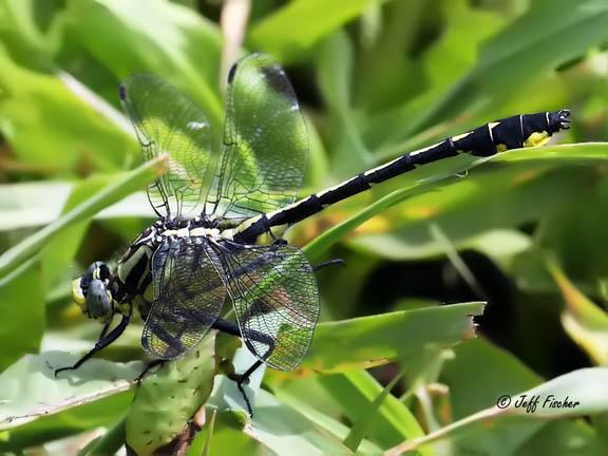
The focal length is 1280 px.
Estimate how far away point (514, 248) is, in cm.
15.6
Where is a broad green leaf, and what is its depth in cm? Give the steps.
Location: (386, 337)
Endpoints: (277, 373), (481, 311)
Size in the image = √((481 - 277)² + (373 - 311)²) = 213 px
Real size ≈ 2.2 cm
Depth = focal length × real size / size in the image = 1280 × 2.2 / 213 = 13.2 cm
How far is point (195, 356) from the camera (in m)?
0.129
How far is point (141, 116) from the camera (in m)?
0.151
